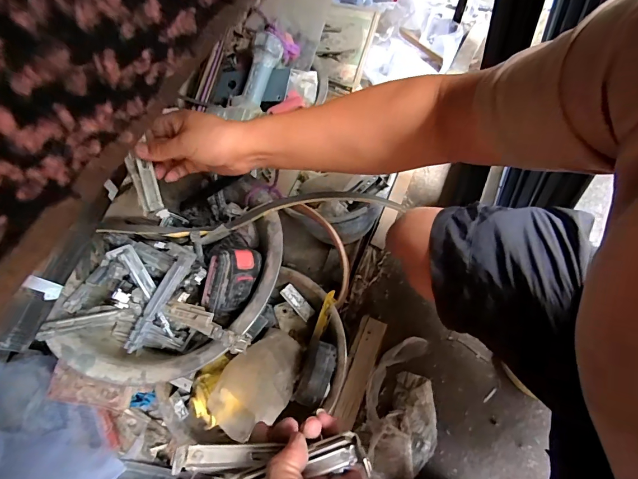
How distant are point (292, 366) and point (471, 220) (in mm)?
429

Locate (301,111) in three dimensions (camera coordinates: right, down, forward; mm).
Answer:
(-21, -157, 431)

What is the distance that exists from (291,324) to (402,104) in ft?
1.746

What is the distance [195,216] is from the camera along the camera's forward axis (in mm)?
634

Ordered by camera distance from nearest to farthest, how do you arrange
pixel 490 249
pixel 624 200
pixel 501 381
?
1. pixel 624 200
2. pixel 490 249
3. pixel 501 381

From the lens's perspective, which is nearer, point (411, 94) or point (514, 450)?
point (411, 94)

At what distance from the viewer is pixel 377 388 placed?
75.6cm

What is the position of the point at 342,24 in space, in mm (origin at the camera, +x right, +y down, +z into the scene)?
(59, -551, 901)

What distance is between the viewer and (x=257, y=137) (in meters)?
0.431

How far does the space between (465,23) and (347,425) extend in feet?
4.569

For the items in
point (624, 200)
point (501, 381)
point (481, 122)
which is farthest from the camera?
point (501, 381)

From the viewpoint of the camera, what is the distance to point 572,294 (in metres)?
0.448

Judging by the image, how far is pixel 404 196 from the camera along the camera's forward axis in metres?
0.957

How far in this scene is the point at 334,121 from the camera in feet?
1.335

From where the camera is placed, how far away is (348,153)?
1.380ft

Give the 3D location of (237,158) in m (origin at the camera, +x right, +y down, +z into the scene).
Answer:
(-0.103, -0.103, 0.445)

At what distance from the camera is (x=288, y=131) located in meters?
0.425

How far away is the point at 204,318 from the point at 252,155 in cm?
23.3

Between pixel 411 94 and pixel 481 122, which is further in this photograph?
pixel 411 94

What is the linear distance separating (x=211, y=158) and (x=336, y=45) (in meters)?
0.589

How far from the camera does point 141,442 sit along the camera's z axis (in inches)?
27.83

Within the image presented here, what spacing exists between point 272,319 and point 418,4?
1238 millimetres
